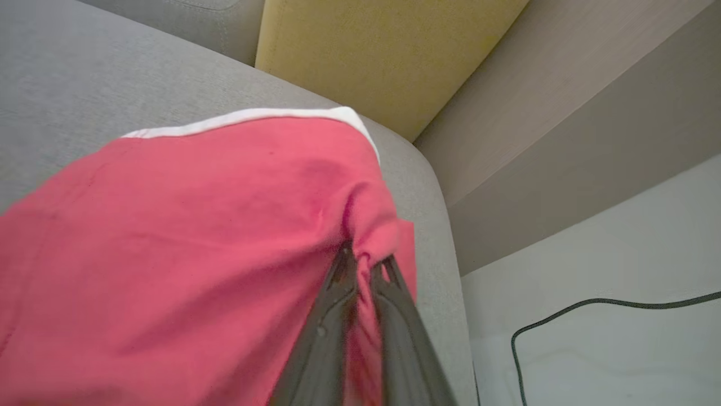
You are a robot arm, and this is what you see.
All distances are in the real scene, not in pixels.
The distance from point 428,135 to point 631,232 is 35.2 centimetres.
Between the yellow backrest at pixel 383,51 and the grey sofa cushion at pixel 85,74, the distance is 31.6 centimetres.
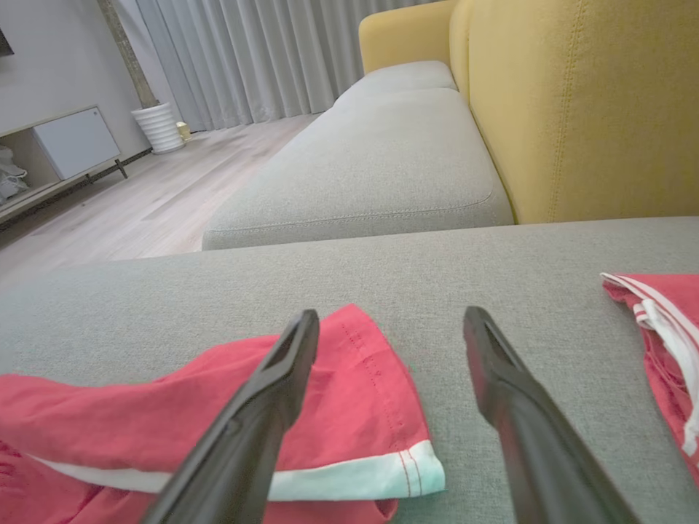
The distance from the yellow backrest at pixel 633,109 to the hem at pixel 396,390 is 43.7 centimetres.
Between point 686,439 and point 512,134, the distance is 56.6 centimetres.
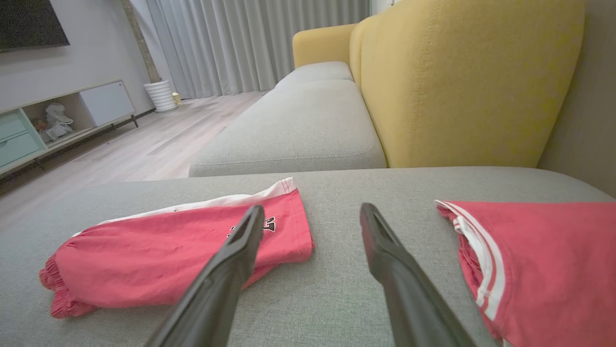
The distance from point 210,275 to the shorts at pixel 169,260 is 20.5 centimetres.
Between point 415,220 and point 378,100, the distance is 60.5 centimetres.
